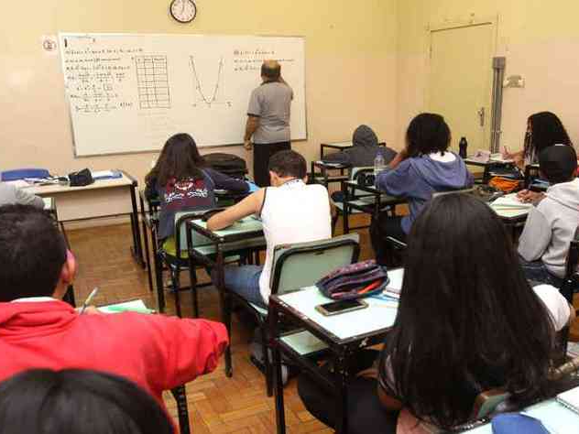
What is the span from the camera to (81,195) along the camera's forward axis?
419 cm

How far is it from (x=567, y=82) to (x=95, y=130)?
4.62 metres

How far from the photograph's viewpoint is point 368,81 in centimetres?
705

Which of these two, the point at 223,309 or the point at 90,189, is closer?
the point at 223,309

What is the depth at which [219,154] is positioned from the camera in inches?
210

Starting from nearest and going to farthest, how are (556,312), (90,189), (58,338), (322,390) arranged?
1. (58,338)
2. (556,312)
3. (322,390)
4. (90,189)

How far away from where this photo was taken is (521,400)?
1205 mm

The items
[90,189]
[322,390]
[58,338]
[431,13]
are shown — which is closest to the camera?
[58,338]

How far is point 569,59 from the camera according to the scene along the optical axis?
5037 mm

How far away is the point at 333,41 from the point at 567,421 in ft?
20.1

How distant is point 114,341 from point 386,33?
665 cm

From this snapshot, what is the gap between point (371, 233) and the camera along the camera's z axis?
13.4 feet

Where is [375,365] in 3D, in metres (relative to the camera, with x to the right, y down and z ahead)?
(0.27, 0.46, 1.72)

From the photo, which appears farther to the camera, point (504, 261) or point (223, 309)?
point (223, 309)

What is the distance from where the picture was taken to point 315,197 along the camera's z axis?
101 inches

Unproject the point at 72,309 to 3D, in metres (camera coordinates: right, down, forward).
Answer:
(-0.43, 0.19, 1.11)

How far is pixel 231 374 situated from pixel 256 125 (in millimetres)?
3683

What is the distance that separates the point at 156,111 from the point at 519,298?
5285 mm

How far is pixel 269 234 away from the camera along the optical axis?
254cm

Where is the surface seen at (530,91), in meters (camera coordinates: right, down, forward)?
(2.37, -1.24, 5.41)

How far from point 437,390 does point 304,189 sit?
1.46m

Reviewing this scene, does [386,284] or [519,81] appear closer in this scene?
[386,284]

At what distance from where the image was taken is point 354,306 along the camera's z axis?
69.7 inches
